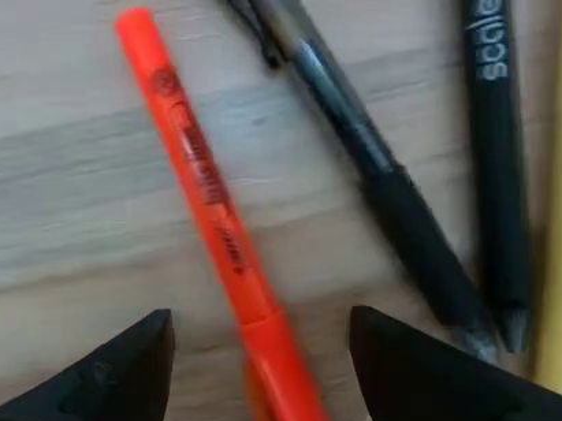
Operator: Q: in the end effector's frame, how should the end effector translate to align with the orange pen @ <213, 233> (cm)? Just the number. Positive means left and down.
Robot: +1.1, -2.6
